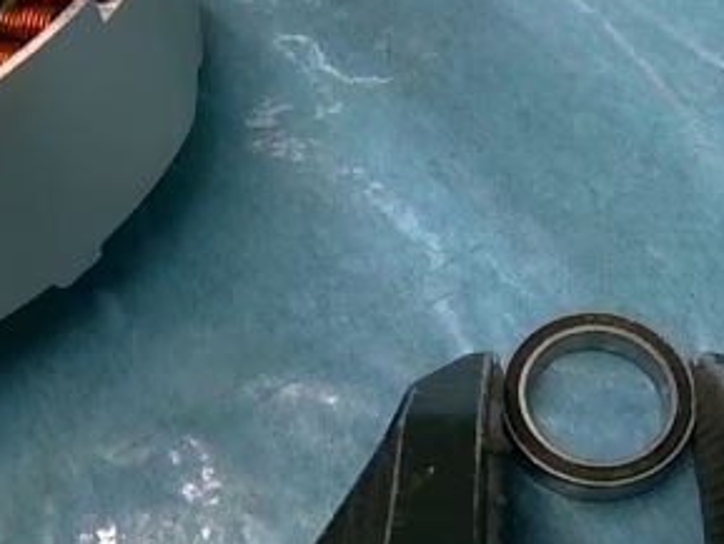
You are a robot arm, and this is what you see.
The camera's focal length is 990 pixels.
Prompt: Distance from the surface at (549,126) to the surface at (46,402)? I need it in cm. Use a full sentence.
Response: A straight line from the surface at (46,402) to the surface at (549,126) would be 6.6cm long.

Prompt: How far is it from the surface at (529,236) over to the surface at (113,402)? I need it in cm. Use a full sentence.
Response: The surface at (113,402) lies at a distance from the surface at (529,236) of about 4.9cm.

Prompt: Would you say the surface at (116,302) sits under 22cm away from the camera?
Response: Yes

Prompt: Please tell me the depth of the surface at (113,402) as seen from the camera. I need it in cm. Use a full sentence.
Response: The distance between the lens and the surface at (113,402) is 10.6cm.

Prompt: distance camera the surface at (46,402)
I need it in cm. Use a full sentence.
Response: Relative to the camera, the surface at (46,402) sits at a depth of 10.8cm.

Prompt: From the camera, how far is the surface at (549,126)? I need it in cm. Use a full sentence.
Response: The camera is separated from the surface at (549,126) by 12.3cm.

